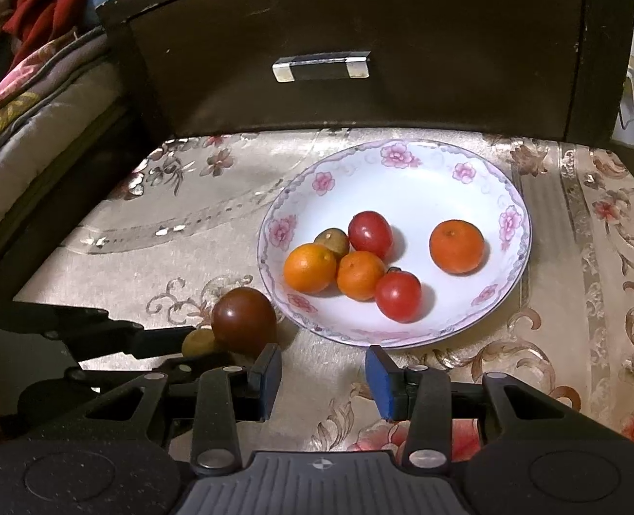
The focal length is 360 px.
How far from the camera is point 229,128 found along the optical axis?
0.390 metres

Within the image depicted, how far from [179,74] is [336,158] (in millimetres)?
223

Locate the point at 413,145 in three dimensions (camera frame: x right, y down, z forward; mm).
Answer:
(77, -90, 271)

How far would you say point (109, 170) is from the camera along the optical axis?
15.82 inches

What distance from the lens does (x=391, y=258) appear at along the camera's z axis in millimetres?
238

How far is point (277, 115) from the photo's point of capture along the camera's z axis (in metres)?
0.356

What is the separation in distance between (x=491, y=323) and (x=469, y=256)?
43 millimetres

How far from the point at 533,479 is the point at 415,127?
1.044 ft

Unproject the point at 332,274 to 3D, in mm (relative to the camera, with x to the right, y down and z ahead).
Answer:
(9, 10, 216)

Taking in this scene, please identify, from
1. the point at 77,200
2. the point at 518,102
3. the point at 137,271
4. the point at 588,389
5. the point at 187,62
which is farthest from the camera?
the point at 77,200

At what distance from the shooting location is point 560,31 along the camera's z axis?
0.620 ft

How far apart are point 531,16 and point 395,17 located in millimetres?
110

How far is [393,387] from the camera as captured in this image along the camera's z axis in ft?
0.308

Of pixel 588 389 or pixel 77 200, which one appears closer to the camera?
pixel 588 389

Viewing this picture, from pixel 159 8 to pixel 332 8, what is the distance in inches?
7.42

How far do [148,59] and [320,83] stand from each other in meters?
0.213

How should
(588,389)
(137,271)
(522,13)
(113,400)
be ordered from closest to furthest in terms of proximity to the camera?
1. (113,400)
2. (588,389)
3. (522,13)
4. (137,271)

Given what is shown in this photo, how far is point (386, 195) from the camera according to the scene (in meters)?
0.274

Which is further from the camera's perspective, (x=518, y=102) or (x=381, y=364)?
(x=518, y=102)

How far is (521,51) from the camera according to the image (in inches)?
8.59

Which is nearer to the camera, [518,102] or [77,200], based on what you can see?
[518,102]

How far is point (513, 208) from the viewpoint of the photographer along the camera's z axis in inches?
8.14

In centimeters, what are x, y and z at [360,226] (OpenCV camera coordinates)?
(2.8, -2.0, 23.0)
